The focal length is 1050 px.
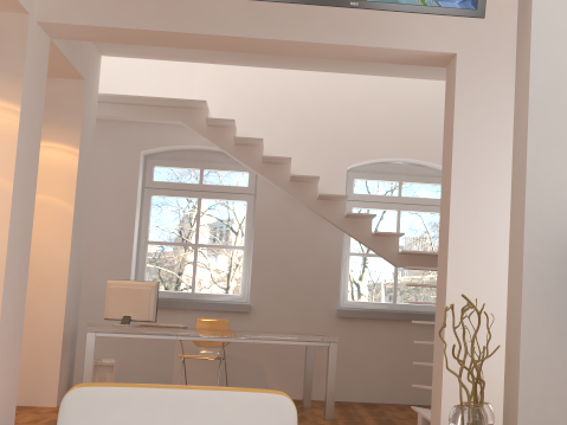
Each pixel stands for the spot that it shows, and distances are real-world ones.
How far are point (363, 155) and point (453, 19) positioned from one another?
3.99m

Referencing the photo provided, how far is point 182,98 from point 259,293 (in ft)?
7.79

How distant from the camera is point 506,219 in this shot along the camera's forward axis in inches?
307

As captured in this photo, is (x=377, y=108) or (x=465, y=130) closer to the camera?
(x=465, y=130)

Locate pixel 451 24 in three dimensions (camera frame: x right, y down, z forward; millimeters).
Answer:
(1288, -1445, 7940)

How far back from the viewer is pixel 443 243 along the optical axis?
8043 millimetres

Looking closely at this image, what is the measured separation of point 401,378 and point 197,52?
4.23 m

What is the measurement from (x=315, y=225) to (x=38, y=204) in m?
3.23

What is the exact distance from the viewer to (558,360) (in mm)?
5285

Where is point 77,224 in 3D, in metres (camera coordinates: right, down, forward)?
(-1.91, 0.11, 10.05)

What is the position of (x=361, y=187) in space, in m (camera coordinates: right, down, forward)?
(1.04, -0.33, 13.92)

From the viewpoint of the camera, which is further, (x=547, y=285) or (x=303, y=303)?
(x=303, y=303)

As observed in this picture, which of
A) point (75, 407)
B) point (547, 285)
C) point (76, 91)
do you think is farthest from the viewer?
point (76, 91)

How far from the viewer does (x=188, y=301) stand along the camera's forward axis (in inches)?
474

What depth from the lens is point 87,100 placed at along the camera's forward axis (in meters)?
10.1

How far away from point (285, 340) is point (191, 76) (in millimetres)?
3259

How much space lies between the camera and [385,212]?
45.6 ft

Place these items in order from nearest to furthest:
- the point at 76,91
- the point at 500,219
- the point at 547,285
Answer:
1. the point at 547,285
2. the point at 500,219
3. the point at 76,91

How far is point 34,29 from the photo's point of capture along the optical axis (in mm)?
7907

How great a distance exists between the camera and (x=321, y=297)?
11.7 m

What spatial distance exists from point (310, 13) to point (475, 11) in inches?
108

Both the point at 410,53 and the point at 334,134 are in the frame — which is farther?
the point at 334,134

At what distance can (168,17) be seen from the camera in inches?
312
